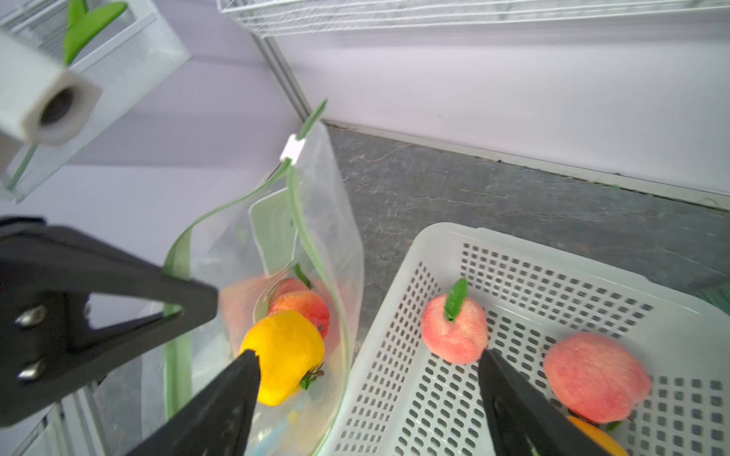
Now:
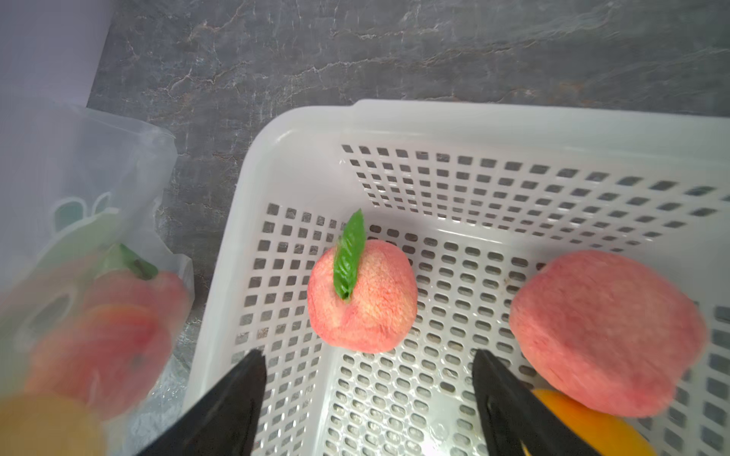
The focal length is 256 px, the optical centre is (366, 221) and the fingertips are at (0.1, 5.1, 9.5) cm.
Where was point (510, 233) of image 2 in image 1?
[545, 319]
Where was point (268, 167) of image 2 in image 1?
[425, 243]
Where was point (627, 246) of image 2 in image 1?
[613, 337]
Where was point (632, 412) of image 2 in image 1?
[607, 411]
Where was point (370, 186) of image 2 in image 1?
[466, 268]
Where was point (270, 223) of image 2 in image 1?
[417, 270]
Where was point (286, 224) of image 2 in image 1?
[421, 274]
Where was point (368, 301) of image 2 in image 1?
[465, 324]
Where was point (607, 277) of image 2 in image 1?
[598, 343]
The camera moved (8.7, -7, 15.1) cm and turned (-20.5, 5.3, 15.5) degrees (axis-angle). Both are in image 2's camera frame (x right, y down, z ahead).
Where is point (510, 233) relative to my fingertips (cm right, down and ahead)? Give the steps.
Same point in image 1: (545, 319)
Lens distortion: small, but non-square pixels can throw off triangulation
Estimated depth ≈ 17.8 cm
Right of the camera = (x - centre x) · depth / focal length = (510 - 366) · 17.8 / 256 = 10.0 cm
Down from the camera = (y - centre y) · depth / focal length = (233 - 221) · 17.8 / 256 = 0.8 cm
Offset = (right, down, depth) - fingertips = (10.0, 0.8, 17.8) - (0.1, 5.1, 9.5) = (9.9, -4.3, 8.3) cm
Between the fingers? no
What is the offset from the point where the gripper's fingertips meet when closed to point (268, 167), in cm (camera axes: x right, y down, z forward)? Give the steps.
Same point in image 1: (425, 243)
Lens distortion: small
With the camera's turn undone = (425, 243) rotated by (20.5, -5.3, -15.5) degrees = (394, 137)
Shift in x = 394 - 268 = 126 px
Pixels from centre = 394 - 366 = 28 px
Depth = (focal length · move right - pixels from centre · move ahead) / shift = (256 · 8.7 - 28 · 15.1) / 126 = (2227.2 - 422.8) / 126 = 1804.4 / 126 = 14.3 cm
Right of the camera = (x - centre x) · depth / focal length = (268 - 366) · 14.3 / 256 = -5.5 cm
Down from the camera = (y - centre y) · depth / focal length = (167 - 221) · 14.3 / 256 = -3.0 cm
Offset = (right, down, depth) - fingertips = (-5.5, -3.0, 14.3) - (0.1, 5.1, 9.5) = (-5.6, -8.1, 4.8) cm
Between the fingers? no
